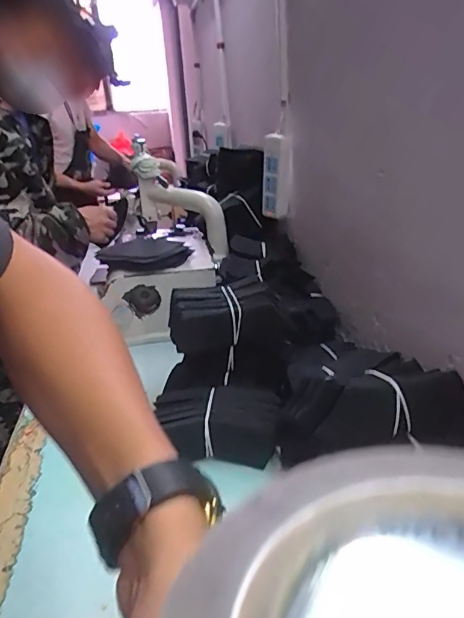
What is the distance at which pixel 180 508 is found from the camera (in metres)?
0.205

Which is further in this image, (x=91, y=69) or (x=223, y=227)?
(x=91, y=69)

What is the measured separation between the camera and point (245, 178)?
3.416 ft

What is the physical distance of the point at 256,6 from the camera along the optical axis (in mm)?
1063

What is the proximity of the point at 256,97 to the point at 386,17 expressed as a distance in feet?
2.356

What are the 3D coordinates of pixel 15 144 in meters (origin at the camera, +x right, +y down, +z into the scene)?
(-0.452, -0.345, 0.965)

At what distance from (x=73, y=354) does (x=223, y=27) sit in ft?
4.871

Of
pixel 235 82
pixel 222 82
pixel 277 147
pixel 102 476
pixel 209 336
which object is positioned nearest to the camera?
pixel 102 476

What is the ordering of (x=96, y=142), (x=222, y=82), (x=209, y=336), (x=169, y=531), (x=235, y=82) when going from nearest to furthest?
(x=169, y=531), (x=209, y=336), (x=235, y=82), (x=222, y=82), (x=96, y=142)

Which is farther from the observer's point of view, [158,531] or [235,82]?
[235,82]

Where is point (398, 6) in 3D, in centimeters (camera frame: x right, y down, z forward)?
(16.0, -29.0, 44.1)

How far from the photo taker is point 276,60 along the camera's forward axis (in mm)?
960

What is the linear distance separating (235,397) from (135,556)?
423mm

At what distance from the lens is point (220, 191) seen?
1.117 metres

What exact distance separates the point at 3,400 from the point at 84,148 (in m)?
1.206

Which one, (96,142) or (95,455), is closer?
(95,455)

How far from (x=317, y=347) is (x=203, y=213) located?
1.528 ft

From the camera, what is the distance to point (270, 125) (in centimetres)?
107.0

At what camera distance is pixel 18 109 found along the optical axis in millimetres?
1041

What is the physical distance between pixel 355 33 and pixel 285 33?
321 mm

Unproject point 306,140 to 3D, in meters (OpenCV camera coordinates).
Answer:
(0.142, -0.324, 0.884)

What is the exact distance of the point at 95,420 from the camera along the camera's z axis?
0.812 feet

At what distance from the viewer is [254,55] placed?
3.722ft
